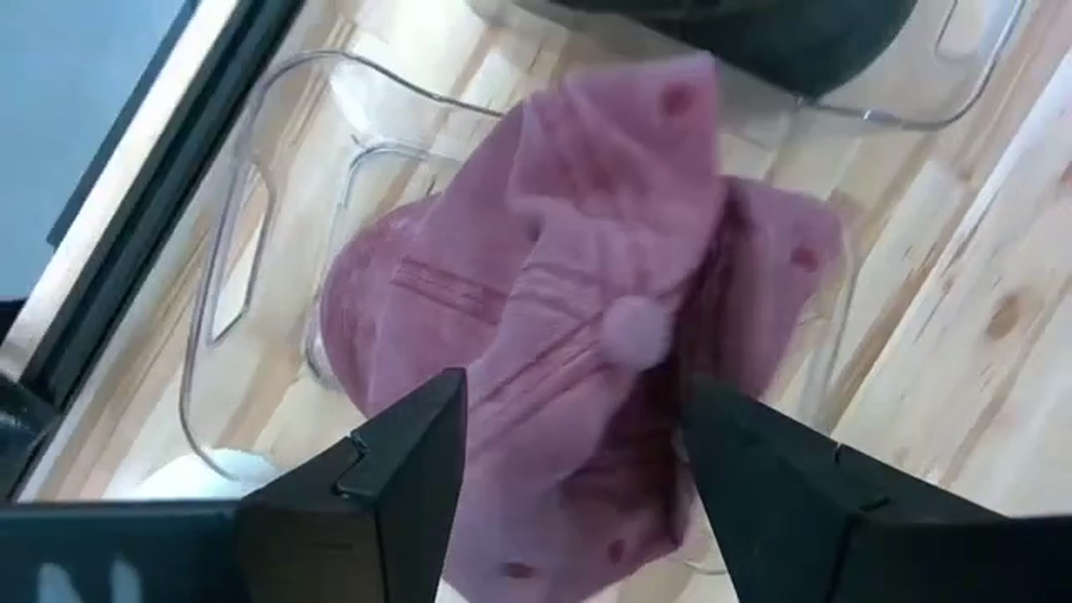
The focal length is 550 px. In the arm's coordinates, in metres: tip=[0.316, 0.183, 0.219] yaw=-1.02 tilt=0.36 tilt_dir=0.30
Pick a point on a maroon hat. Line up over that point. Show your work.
Maroon hat: at (587, 337)
Spot straight below the gripper: (570, 383)
Offset right in the image ≈ 0.005 m
Offset up in the image ≈ 0.011 m
Image right, in the arm's axes = (cos(yaw), sin(yaw)) = (cos(-1.02), sin(-1.02)) = (0.523, -0.852)
Image up, in the arm's axes = (-sin(yaw), cos(yaw)) = (0.852, 0.523)
Move = offset right × image right + offset up × image up = 0.005 × (0.523, -0.852) + 0.011 × (0.852, 0.523) = (0.012, 0.001) m
Goal = tip + move = (0.316, 0.183) + (0.012, 0.001) = (0.328, 0.184) m
Distance to move = √(0.012² + 0.001²) = 0.012 m
Lined up before the move (within 0.02 m)? 0.012 < 0.02, so yes
